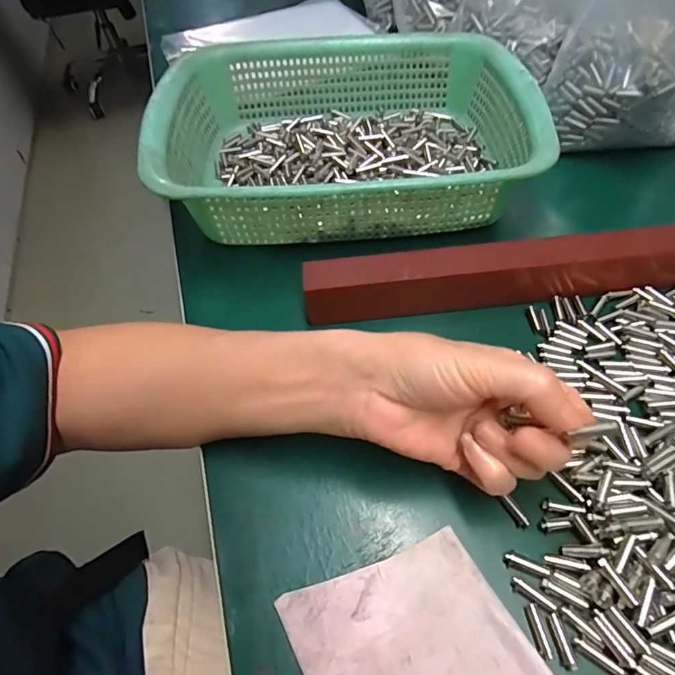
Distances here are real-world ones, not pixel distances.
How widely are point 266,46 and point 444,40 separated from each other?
16.4cm

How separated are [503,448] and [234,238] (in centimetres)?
24.8

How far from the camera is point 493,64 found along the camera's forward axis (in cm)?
38.6

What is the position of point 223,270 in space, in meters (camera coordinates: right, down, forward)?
(-0.094, -0.057, 0.399)

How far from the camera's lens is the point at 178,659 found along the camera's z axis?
353 mm

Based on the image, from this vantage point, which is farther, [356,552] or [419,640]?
[356,552]

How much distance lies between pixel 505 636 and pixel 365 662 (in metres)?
0.063

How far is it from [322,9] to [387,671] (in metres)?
0.710

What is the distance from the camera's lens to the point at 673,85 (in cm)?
34.8

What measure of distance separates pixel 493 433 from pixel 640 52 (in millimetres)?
359

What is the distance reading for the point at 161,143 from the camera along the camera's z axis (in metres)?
0.340

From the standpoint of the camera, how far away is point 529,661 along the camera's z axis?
0.201 m

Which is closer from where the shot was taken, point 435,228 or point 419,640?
point 419,640

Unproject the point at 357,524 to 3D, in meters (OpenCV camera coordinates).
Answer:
(0.011, 0.096, 0.246)

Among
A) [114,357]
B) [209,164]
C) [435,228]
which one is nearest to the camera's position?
[114,357]

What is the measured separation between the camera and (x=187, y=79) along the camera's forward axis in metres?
0.407

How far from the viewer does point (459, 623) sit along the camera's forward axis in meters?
0.214

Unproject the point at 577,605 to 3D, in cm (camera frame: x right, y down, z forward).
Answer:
(11.0, 12.2, 21.0)

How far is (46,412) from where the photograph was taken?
252mm

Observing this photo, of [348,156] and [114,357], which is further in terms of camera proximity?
[348,156]

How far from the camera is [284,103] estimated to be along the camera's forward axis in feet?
1.511

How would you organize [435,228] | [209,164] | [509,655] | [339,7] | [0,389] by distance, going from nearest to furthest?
1. [509,655]
2. [0,389]
3. [435,228]
4. [209,164]
5. [339,7]

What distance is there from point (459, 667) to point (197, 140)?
1.365 feet
